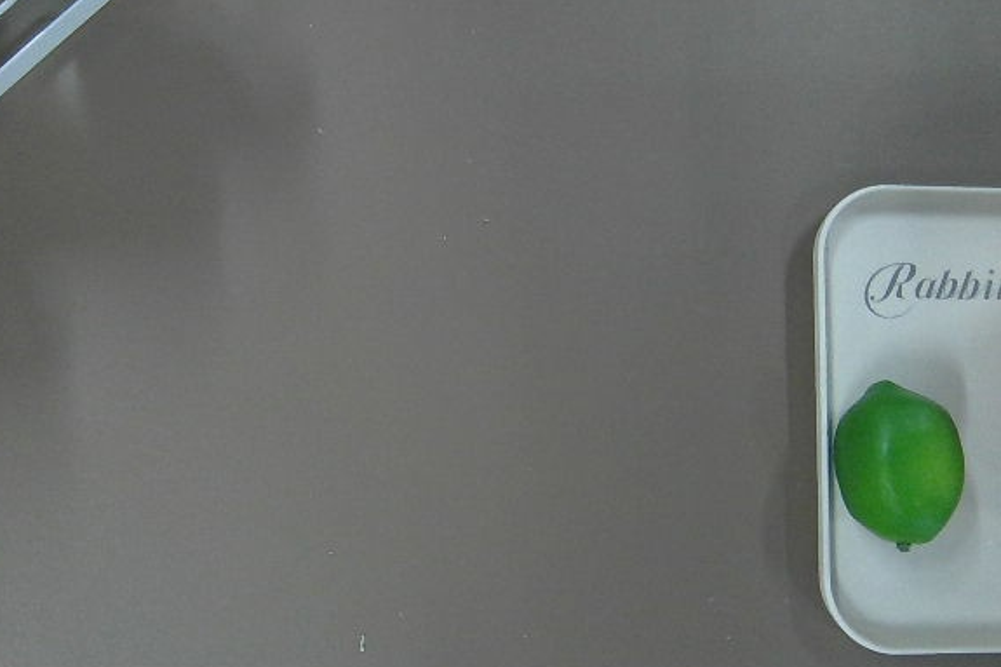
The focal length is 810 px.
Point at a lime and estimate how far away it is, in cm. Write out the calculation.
Location: (895, 444)
Edge pixels: (860, 521), (937, 405)
Size in the image = √((937 - 860)² + (521 - 405)²) = 139 px
Actual size ≈ 6.1 cm
Depth = focal length × actual size / size in the image = 810 × 6.1 / 139 = 35.5 cm
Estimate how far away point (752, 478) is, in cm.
38.8
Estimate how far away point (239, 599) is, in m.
0.37
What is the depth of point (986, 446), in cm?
39.4
